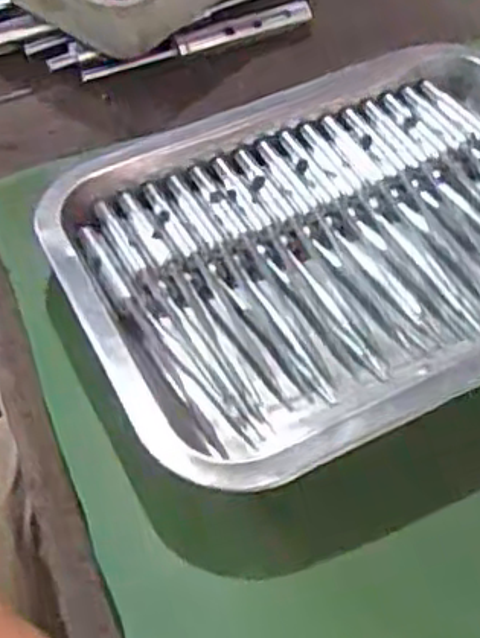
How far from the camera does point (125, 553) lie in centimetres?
36.3

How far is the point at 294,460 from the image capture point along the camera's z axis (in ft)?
1.082

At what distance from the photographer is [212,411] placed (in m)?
0.376

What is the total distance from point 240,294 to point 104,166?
9.2 cm

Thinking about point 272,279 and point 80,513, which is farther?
point 272,279

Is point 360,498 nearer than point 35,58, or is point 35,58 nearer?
point 360,498

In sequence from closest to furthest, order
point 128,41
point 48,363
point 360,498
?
point 360,498
point 48,363
point 128,41

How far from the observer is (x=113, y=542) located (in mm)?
363

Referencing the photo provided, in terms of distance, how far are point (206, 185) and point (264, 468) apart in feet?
0.512

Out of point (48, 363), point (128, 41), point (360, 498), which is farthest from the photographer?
point (128, 41)

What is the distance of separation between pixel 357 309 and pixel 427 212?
0.066 m

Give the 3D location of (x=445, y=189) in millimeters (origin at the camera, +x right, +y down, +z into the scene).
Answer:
(101, -64, 443)

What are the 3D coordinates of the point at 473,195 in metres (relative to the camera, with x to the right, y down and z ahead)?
(0.115, -0.061, 0.443)

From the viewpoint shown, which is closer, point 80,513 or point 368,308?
point 80,513

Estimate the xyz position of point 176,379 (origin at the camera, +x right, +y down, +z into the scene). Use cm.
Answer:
(-2.7, 2.5, 38.2)

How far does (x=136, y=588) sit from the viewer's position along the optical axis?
361 mm

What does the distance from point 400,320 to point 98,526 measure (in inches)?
6.25

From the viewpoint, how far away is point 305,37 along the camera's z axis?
541 millimetres

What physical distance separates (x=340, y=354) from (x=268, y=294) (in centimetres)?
4.4

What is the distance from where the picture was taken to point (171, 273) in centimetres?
40.8

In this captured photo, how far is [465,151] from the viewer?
17.74 inches

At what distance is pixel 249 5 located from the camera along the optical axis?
541 millimetres

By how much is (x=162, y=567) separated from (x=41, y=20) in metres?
0.331
